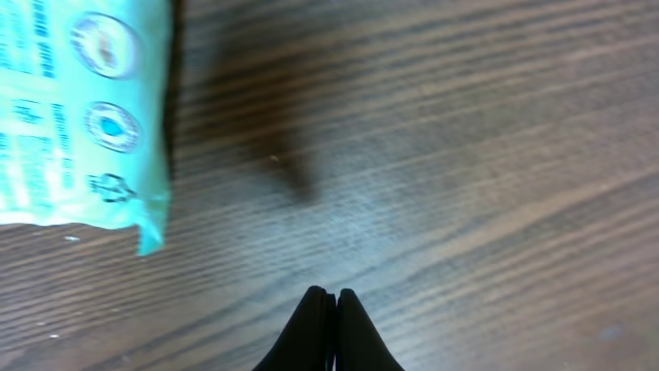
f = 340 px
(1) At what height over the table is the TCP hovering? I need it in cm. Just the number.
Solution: 3.2
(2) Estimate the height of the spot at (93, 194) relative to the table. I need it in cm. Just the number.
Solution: 1.8
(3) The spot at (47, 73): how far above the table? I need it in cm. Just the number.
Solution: 2.5
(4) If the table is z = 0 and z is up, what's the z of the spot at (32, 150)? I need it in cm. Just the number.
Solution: 2.2
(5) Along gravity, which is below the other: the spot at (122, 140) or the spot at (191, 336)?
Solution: spot at (191, 336)
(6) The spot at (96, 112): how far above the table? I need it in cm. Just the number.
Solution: 2.2
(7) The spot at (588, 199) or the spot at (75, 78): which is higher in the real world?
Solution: spot at (75, 78)
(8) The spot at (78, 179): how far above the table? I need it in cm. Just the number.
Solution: 2.0
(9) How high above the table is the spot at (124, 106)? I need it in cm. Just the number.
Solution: 2.2
